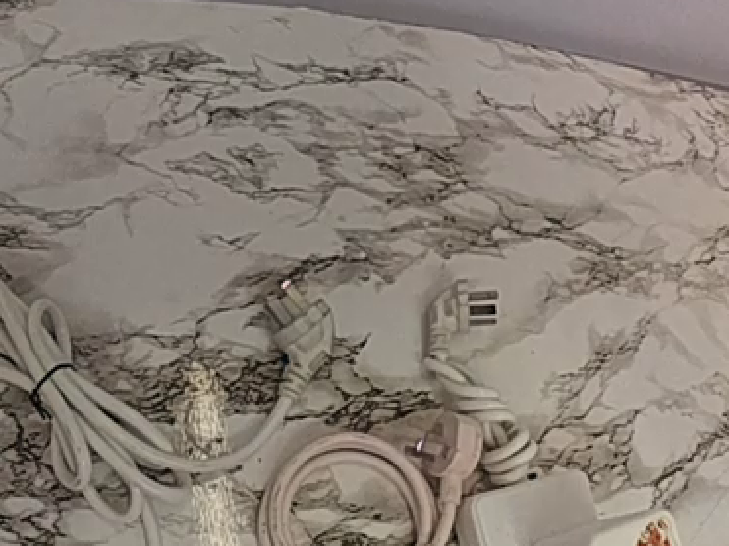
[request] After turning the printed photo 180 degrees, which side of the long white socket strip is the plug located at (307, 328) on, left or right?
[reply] right
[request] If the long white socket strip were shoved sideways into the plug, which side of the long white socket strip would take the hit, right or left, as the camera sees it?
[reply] left
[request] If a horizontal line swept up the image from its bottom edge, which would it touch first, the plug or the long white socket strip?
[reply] the long white socket strip
